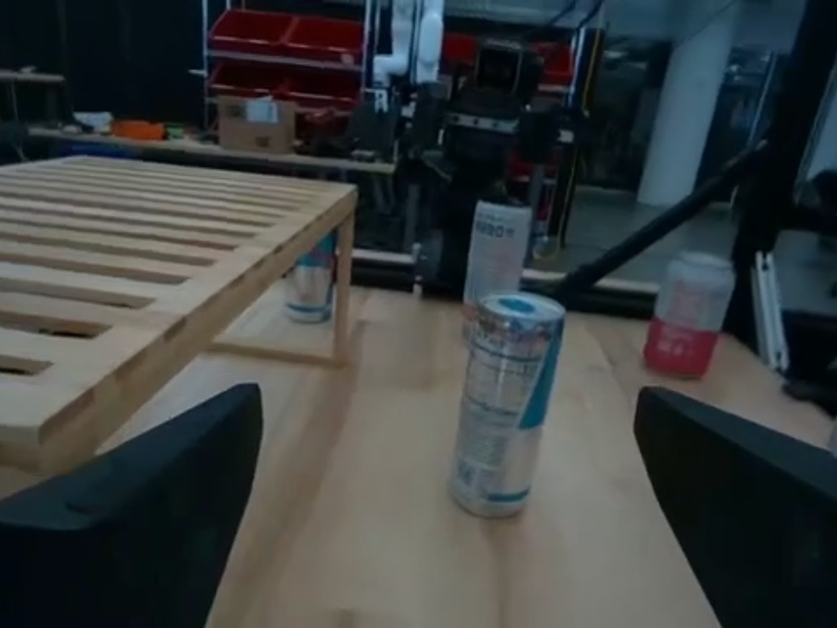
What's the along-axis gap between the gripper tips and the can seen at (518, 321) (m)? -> Around 0.197 m forward.
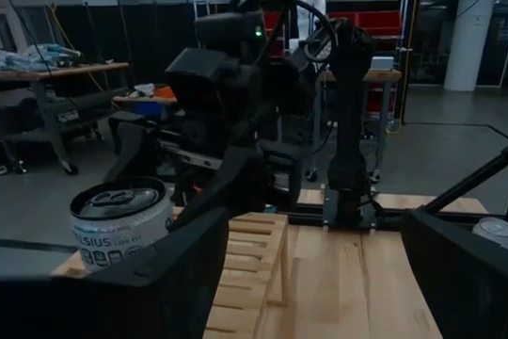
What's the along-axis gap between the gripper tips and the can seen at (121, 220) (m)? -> Around 0.062 m forward.
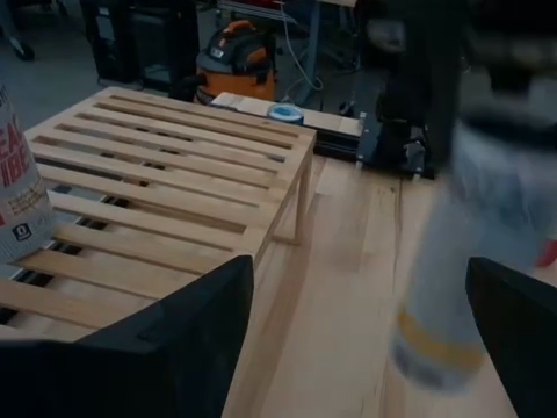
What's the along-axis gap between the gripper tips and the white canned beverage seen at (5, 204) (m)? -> Around 0.100 m forward.
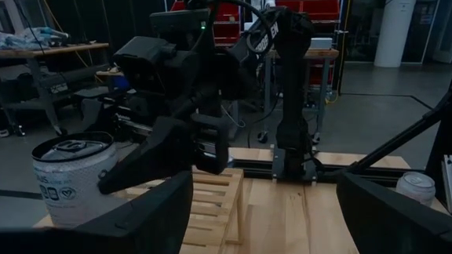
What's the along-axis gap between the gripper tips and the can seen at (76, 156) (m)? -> Around 0.072 m forward.
